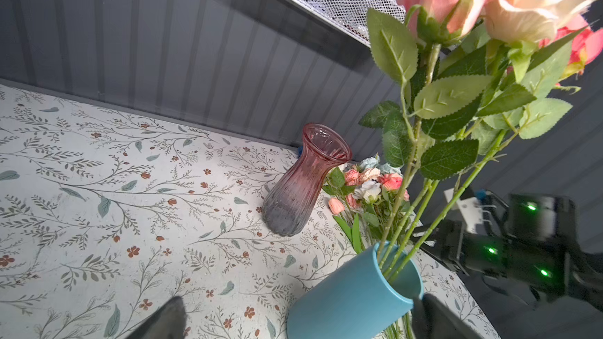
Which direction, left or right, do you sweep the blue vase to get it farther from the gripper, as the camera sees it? right
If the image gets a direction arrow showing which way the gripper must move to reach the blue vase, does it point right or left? right
